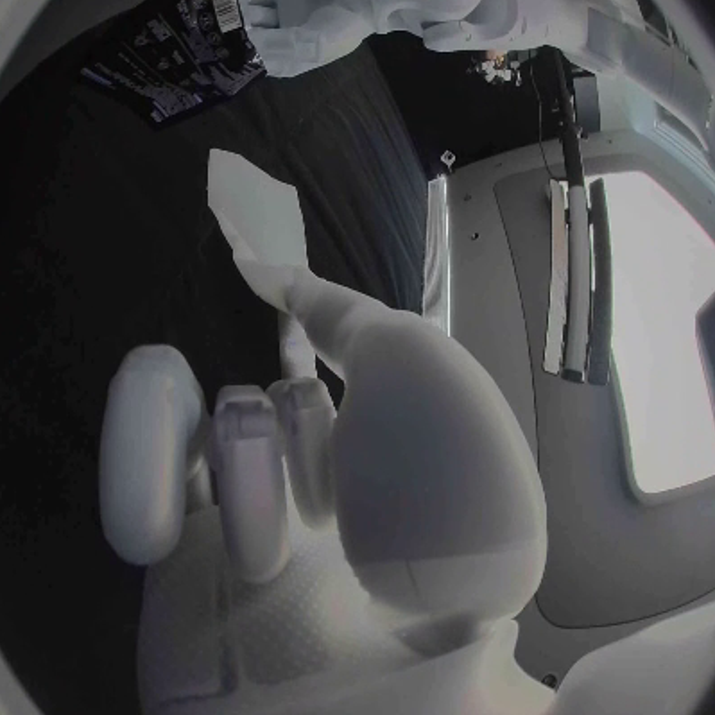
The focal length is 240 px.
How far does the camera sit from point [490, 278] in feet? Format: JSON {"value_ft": 5.3}
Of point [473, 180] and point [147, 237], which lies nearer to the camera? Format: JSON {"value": "point [147, 237]"}
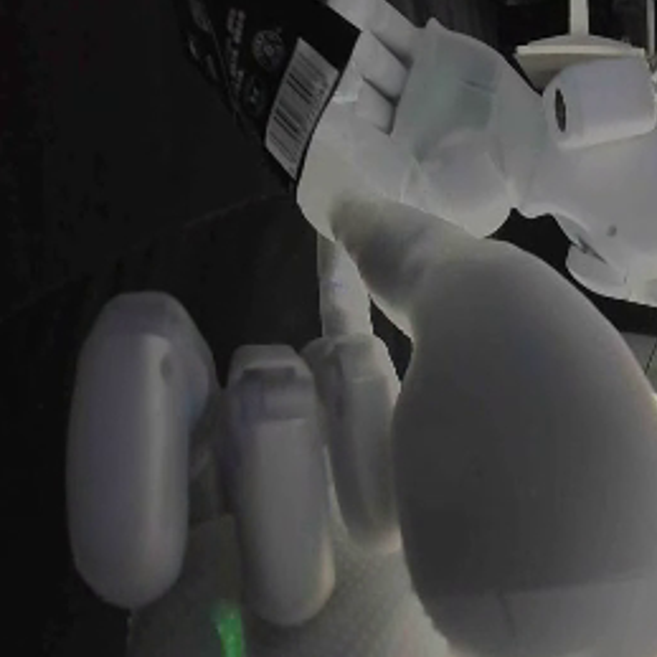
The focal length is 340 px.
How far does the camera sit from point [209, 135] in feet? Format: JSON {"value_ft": 1.9}
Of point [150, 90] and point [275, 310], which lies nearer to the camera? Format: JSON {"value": "point [150, 90]"}
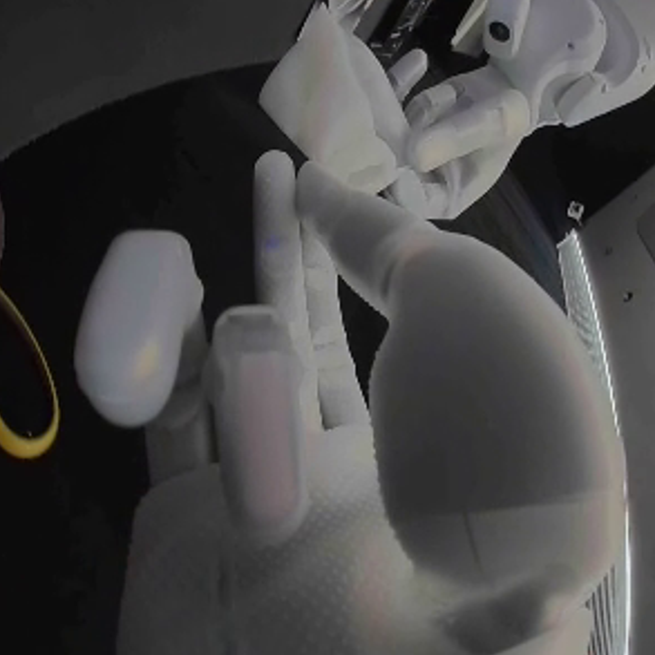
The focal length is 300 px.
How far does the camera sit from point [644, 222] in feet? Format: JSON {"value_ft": 4.4}
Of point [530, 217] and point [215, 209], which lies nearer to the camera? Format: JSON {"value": "point [215, 209]"}
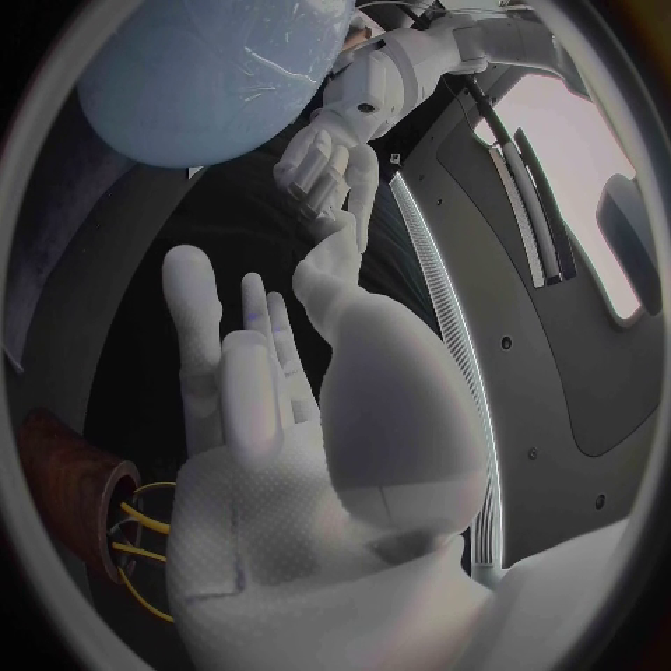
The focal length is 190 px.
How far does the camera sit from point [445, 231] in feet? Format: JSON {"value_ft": 5.2}
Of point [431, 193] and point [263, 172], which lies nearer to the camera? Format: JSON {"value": "point [263, 172]"}
